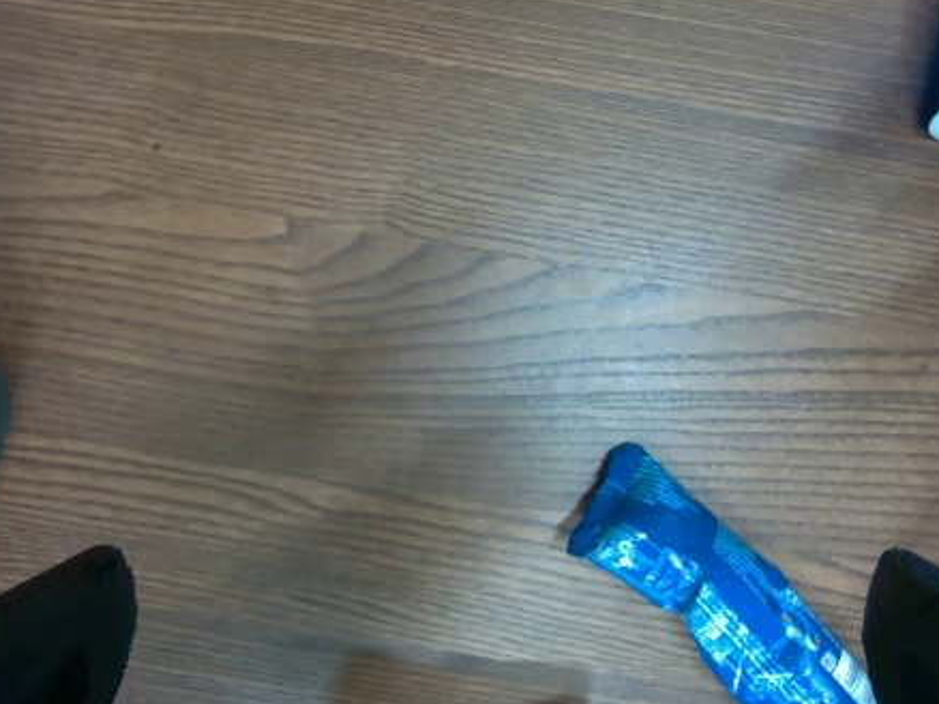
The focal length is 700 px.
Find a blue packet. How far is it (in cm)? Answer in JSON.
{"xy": [648, 533], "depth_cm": 30.8}
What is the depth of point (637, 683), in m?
0.337
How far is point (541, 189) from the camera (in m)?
0.348
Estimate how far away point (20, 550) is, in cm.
32.7
